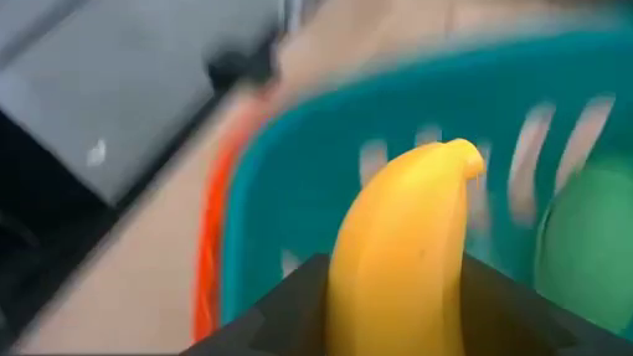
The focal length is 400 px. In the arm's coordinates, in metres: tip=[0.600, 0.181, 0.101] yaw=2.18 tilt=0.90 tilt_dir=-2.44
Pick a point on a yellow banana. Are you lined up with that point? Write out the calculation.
Yellow banana: pixel (396, 282)
Spot straight below the gripper: (392, 265)
Gap right in the image ≈ 0.002 m
Gap up in the image ≈ -0.011 m
Image right, in the arm's axes = (cos(yaw), sin(yaw)) = (cos(2.18), sin(2.18)) = (-0.572, 0.820)
Image up, in the arm's axes = (-sin(yaw), cos(yaw)) = (-0.820, -0.572)
Move = gap right × image right + gap up × image up = 0.002 × (-0.572, 0.820) + (-0.011) × (-0.820, -0.572) = (0.008, 0.008) m
Target = tip + move = (0.600, 0.181) + (0.008, 0.008) = (0.608, 0.189) m
Length of the move = √(0.008² + 0.008²) = 0.011 m
Lined up (within 0.02 m)? 0.011 < 0.02, so yes
